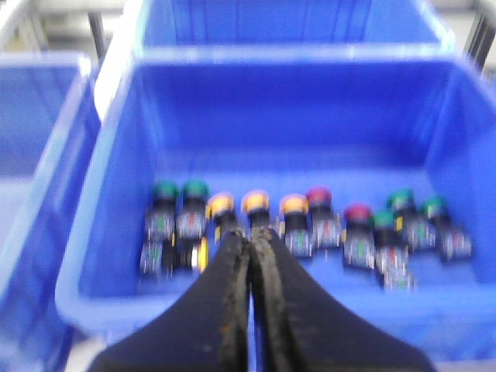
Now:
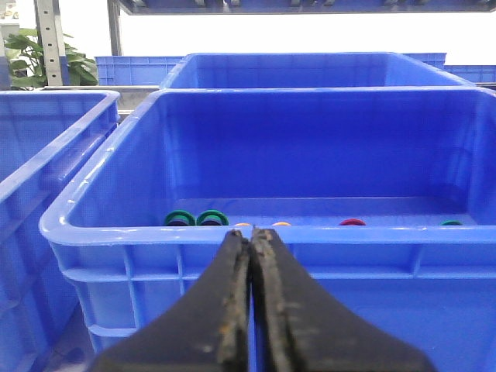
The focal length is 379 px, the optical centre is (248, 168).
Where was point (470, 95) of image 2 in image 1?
[446, 66]
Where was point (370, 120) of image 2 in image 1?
[345, 87]
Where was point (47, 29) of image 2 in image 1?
out of view
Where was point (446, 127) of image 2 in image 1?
[418, 92]
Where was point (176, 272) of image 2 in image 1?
hidden
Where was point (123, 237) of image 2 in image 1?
[128, 310]
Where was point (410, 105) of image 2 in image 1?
[386, 73]
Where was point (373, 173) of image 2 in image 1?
[344, 130]
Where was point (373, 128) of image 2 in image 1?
[348, 93]
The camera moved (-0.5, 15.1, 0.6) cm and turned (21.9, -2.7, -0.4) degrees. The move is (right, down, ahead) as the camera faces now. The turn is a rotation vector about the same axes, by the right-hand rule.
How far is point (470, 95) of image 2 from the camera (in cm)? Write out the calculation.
Same point in image 1: (446, 66)
Lens distortion: small
With the camera's turn undone = (446, 66) rotated by (-21.9, 2.7, 0.4) degrees = (464, 214)
Disparity in y = 214 - 95 = 119 px
Pixels from centre = 214 - 168 = 46 px
Depth = (focal length · move down - pixels from centre · move ahead) / disparity = (379 · 15.1 - 46 · 0.6) / 119 = (5722.9 - 27.6) / 119 = 5695.3 / 119 = 47.9 cm
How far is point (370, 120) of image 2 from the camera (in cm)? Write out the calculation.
Same point in image 1: (345, 87)
Lens distortion: small
With the camera's turn undone = (345, 87) rotated by (-21.9, 2.7, 0.4) degrees = (364, 234)
Disparity in y = 234 - 120 = 114 px
Pixels from centre = 234 - 168 = 66 px
Depth = (focal length · move down - pixels from centre · move ahead) / disparity = (379 · 15.1 - 66 · 0.6) / 114 = (5722.9 - 39.6) / 114 = 5683.3 / 114 = 49.9 cm
